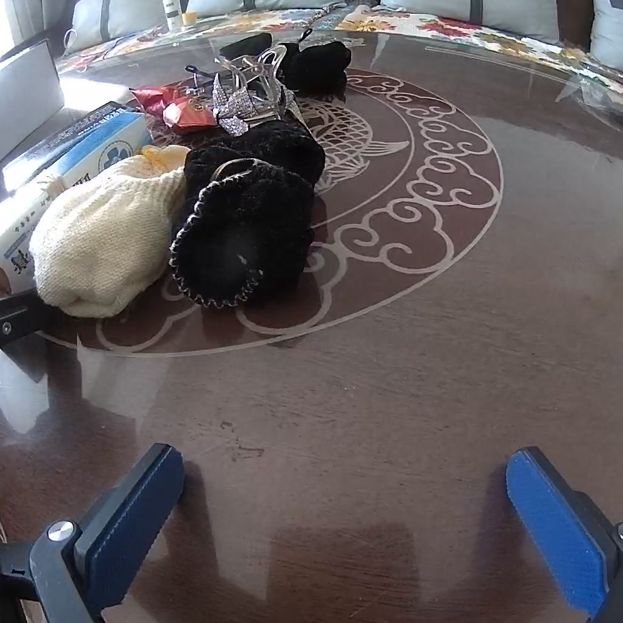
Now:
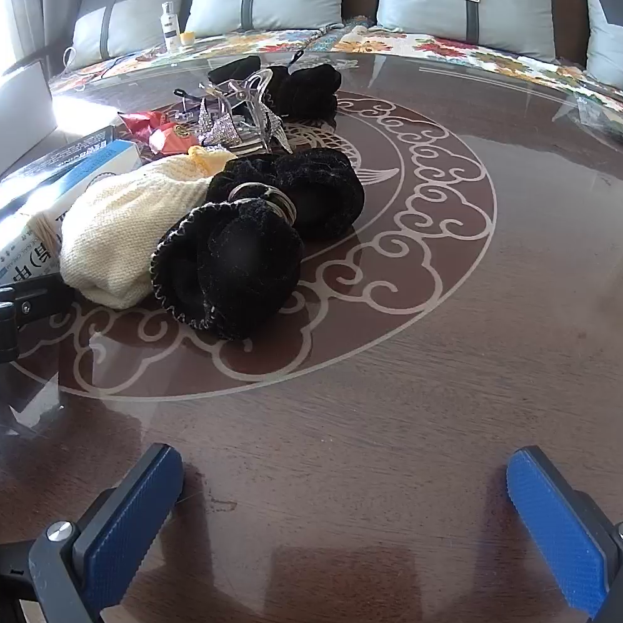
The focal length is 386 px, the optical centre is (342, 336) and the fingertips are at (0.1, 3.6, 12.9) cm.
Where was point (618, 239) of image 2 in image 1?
[622, 215]
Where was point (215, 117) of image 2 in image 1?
[228, 91]
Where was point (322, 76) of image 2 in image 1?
[332, 53]
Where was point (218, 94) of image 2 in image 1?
[233, 69]
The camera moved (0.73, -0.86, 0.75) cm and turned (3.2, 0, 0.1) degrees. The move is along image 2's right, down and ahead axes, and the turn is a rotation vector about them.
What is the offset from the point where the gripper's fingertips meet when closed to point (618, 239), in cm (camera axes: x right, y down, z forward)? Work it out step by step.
In image 1: (622, 215)
Lens distortion: too large to triangulate
Depth ≈ 18.5 cm
Right of the camera ≈ 16.8 cm
Down from the camera ≈ -5.9 cm
From the fingertips = (right, down, depth) − fingertips = (16.8, -5.9, 18.5) − (0.1, 3.6, 12.9) = (16.7, -9.5, 5.6) cm
If I closed now, would that point be between the fingertips? no
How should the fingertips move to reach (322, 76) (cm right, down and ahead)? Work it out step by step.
In image 1: (332, 53)
Lens distortion: too large to triangulate
Depth ≈ 23.2 cm
Right of the camera ≈ -1.5 cm
Down from the camera ≈ -18.8 cm
From the fingertips = (right, down, depth) − fingertips = (-1.5, -18.8, 23.2) − (0.1, 3.6, 12.9) = (-1.6, -22.4, 10.3) cm
If I closed now, would that point be between the fingertips? no
